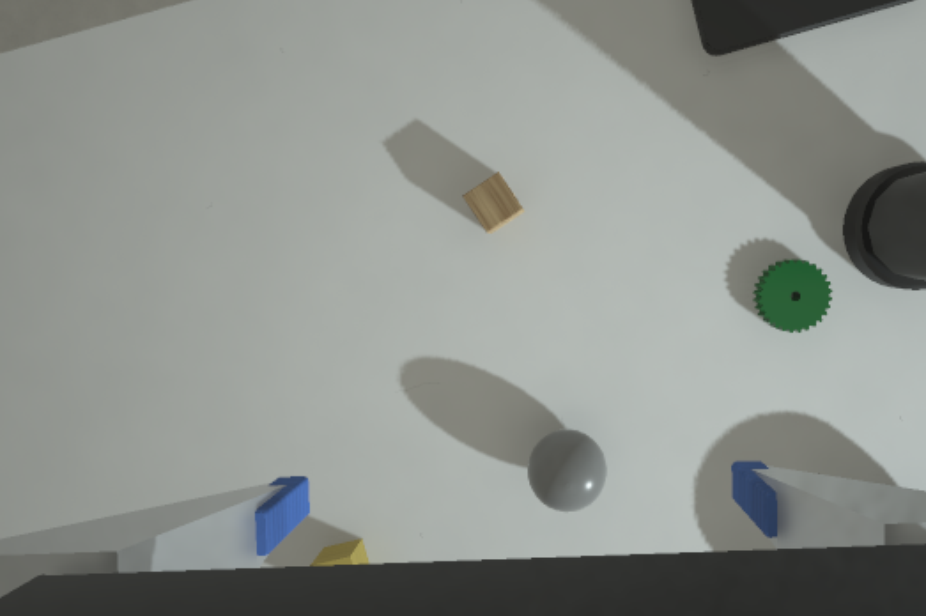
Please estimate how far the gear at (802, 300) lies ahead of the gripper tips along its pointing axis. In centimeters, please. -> 27.9 centimeters
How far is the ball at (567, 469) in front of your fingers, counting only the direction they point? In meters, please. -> 0.247 meters
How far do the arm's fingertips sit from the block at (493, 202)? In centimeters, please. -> 28.3 centimeters
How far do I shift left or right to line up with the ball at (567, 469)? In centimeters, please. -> Right 2.2 centimeters
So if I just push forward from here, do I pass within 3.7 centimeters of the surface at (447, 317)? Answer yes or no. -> No
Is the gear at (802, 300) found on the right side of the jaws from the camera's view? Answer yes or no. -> Yes
